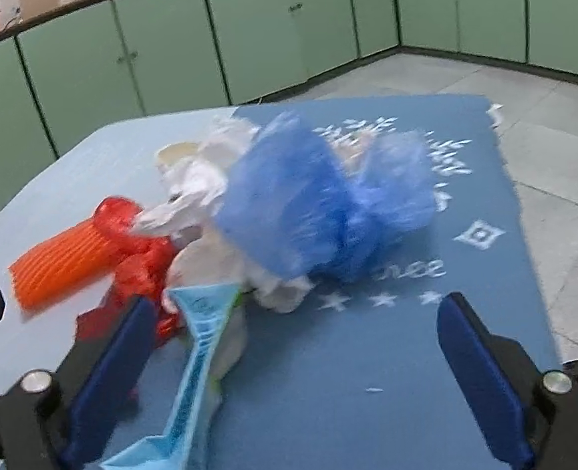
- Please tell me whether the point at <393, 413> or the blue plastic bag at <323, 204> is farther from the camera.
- The blue plastic bag at <323, 204> is more distant.
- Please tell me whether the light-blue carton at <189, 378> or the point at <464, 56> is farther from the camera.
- The point at <464, 56> is more distant.
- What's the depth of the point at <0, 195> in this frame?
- Depth: 133.5 cm.
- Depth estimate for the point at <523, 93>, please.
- Maybe 165.9 cm.
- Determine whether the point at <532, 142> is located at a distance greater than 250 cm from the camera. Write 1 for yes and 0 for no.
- 0
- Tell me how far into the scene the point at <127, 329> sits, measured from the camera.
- About 9.6 cm.
